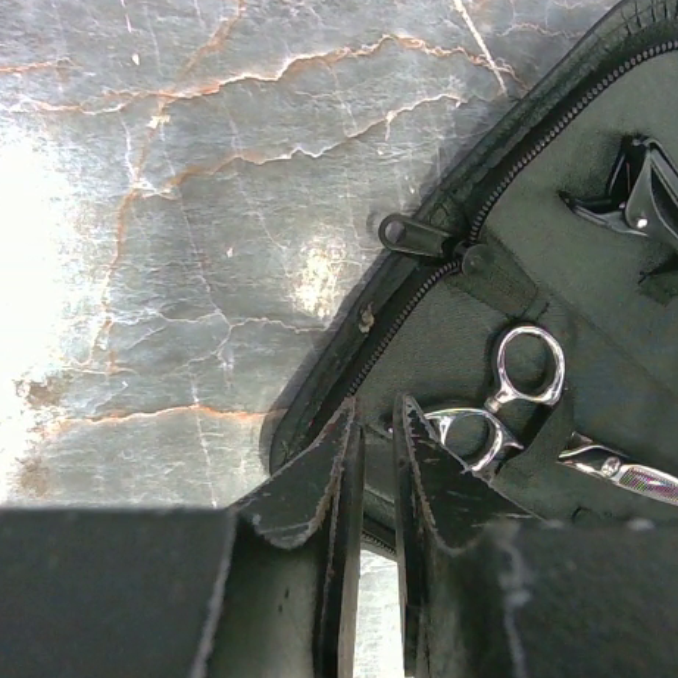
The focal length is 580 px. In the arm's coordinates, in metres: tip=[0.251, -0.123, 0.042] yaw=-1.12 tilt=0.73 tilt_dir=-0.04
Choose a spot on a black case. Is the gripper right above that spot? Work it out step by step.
Black case: at (675, 387)
Where the gripper would land: (347, 382)
Error right in the picture ≈ 0.144 m
Error up in the picture ≈ -0.023 m
Picture right, in the arm's axes = (cos(yaw), sin(yaw)) = (cos(-1.12), sin(-1.12)) = (0.436, -0.900)
Picture up, in the arm's axes = (-sin(yaw), cos(yaw)) = (0.900, 0.436)
Move = error right × picture right + error up × picture up = 0.144 × (0.436, -0.900) + (-0.023) × (0.900, 0.436) = (0.042, -0.140) m
New position = tip + move = (0.251, -0.123) + (0.042, -0.140) = (0.293, -0.263) m
Distance to move = √(0.042² + (-0.140)²) = 0.146 m
Lined up (within 0.02 m)? 0.146 ≥ 0.02, so no
